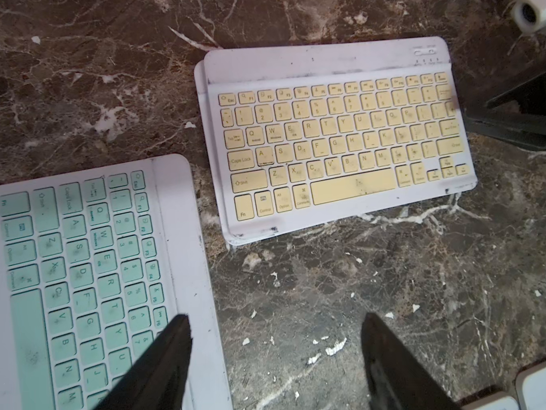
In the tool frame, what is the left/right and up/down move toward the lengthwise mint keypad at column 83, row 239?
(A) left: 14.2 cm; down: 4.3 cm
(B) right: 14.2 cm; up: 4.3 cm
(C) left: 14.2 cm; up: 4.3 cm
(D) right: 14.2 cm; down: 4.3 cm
A
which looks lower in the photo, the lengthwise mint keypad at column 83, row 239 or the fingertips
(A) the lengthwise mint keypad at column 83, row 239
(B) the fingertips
B
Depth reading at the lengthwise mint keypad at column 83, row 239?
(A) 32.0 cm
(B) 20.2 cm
B
